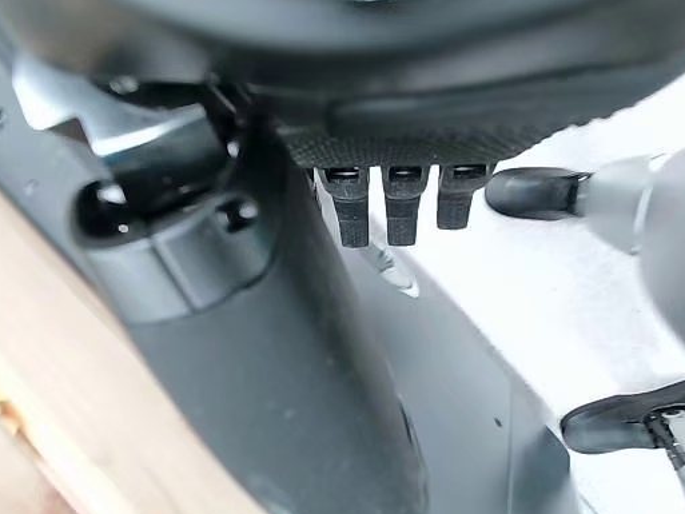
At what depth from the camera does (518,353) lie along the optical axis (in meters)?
0.612

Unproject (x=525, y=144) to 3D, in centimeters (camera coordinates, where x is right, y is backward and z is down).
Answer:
(3.3, -7.3, -2.0)

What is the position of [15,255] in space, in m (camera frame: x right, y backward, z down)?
(-0.215, -0.270, 0.000)

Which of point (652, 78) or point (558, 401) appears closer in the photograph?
point (652, 78)

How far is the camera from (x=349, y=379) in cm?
7.2

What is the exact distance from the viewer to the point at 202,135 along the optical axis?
0.176 ft

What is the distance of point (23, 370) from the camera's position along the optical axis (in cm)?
22.0

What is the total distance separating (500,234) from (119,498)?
552mm

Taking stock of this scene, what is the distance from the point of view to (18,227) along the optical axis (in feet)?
0.942

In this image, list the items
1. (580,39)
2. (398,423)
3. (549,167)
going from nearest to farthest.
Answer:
(580,39) < (398,423) < (549,167)

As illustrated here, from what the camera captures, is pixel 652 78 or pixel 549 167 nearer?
pixel 652 78

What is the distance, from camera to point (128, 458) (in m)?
0.209

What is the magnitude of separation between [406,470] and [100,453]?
0.626 feet

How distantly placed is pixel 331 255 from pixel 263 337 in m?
0.019

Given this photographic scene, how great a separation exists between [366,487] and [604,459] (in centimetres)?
72.4

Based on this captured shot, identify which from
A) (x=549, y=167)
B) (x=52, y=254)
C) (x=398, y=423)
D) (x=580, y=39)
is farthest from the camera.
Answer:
(x=549, y=167)

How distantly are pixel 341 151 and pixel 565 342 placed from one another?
0.633 meters

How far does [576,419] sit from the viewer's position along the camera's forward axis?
598 millimetres

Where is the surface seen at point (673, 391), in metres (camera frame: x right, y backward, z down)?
(0.467, -0.539, 0.190)

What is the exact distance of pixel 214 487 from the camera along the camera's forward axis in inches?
8.61

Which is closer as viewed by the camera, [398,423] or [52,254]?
[398,423]

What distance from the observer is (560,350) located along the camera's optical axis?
0.593 metres

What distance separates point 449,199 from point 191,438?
0.202 metres
